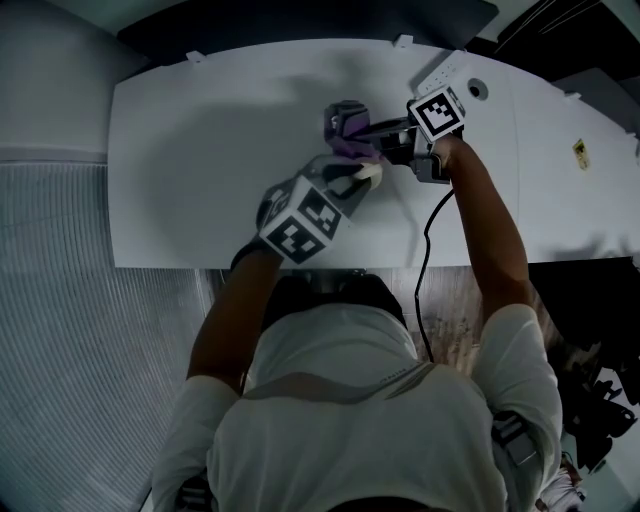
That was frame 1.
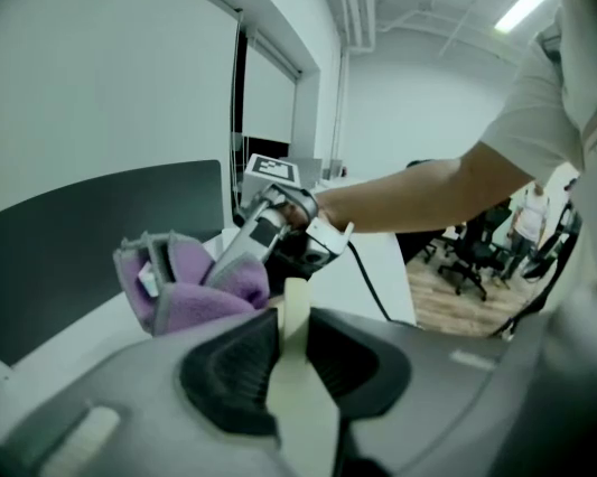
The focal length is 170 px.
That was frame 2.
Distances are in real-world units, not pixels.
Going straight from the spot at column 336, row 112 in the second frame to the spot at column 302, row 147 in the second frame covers 4 feet.
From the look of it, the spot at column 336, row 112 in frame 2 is 7 feet from the camera.
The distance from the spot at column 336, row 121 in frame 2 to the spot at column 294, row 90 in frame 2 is 4 feet.
